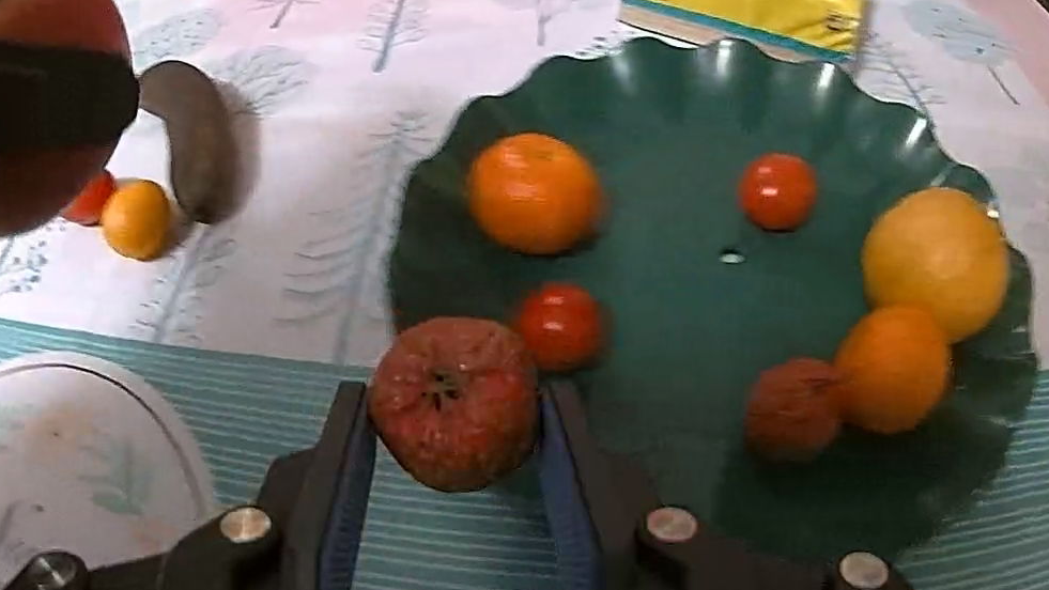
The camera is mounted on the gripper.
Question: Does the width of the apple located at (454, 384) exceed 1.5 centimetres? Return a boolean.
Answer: True

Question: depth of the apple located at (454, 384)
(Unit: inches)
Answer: 4.2 inches.

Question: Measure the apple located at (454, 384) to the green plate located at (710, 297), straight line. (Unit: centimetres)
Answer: 13.7 centimetres.

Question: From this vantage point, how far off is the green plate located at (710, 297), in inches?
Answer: 8.4 inches.

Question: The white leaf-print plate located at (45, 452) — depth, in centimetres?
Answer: 20.6 centimetres.

